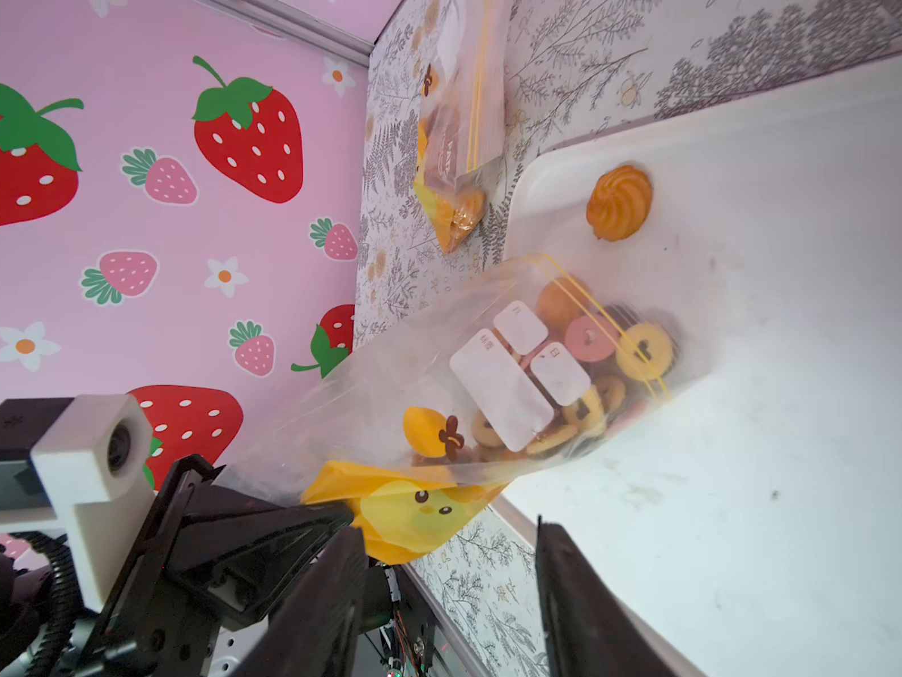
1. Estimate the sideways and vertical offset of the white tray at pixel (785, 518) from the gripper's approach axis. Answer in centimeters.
right 14.8 and down 5.5
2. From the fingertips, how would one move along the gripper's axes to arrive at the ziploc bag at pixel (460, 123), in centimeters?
right 0.6, up 9.1 and forward 23.4
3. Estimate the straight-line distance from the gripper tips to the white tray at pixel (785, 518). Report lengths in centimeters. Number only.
16.7
